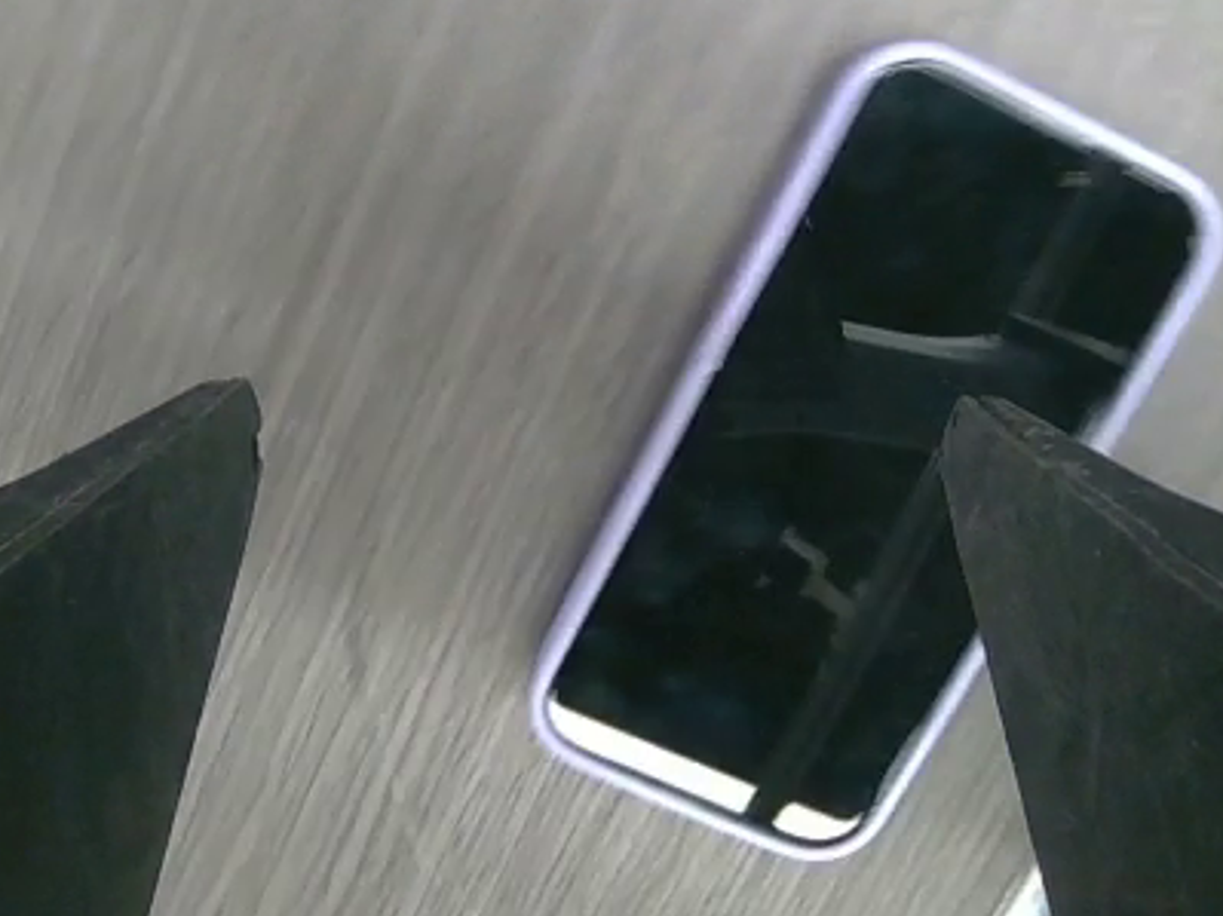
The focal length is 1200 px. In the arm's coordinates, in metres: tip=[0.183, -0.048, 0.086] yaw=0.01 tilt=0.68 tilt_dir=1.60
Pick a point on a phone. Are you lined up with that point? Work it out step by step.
Phone: at (758, 660)
Spot straight below the gripper: (608, 300)
Offset right in the picture: about 0.029 m
Offset up in the picture: about -0.067 m
Picture right, in the arm's axes = (cos(yaw), sin(yaw)) = (cos(0.01), sin(0.01)) = (1.000, 0.010)
Picture up, in the arm's axes = (-sin(yaw), cos(yaw)) = (-0.010, 1.000)
Move = offset right * picture right + offset up * picture up = 0.029 * (1.000, 0.010) + (-0.067) * (-0.010, 1.000) = (0.030, -0.067) m
Target = tip + move = (0.183, -0.048) + (0.030, -0.067) = (0.213, -0.115) m
Distance to move = sqrt(0.030^2 + (-0.067)^2) = 0.073 m
Lined up (within 0.02 m)? 0.073 >= 0.02, so no
